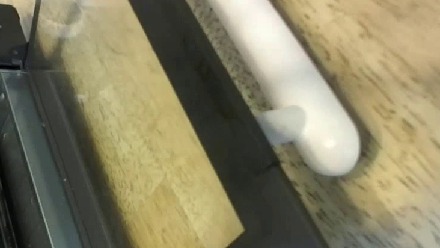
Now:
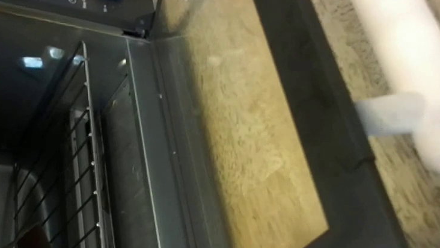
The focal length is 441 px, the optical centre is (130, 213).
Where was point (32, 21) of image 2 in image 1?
out of view
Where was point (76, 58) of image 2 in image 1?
out of view
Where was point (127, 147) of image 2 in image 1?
[23, 179]
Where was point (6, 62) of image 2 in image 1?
out of view
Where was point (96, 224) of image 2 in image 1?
out of view
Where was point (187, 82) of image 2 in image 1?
[69, 107]
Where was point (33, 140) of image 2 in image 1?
out of view
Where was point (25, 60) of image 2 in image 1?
out of view
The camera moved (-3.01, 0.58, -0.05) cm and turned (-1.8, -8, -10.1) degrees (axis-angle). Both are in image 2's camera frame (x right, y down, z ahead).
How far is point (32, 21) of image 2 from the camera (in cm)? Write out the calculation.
Same point in image 1: out of view, so can't triangulate
Depth ≈ 35.3 cm
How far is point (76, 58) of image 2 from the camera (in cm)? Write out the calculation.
Same point in image 1: out of view, so can't triangulate
Depth ≈ 39.1 cm
